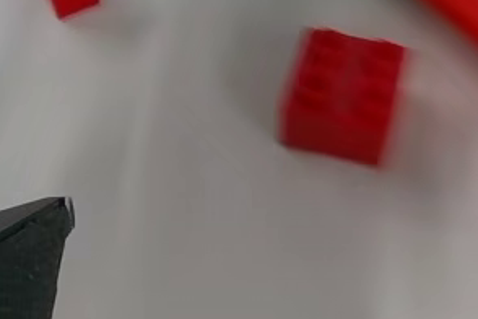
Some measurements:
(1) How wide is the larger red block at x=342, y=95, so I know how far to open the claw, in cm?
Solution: 3.2 cm
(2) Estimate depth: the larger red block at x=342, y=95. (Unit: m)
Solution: 0.185 m
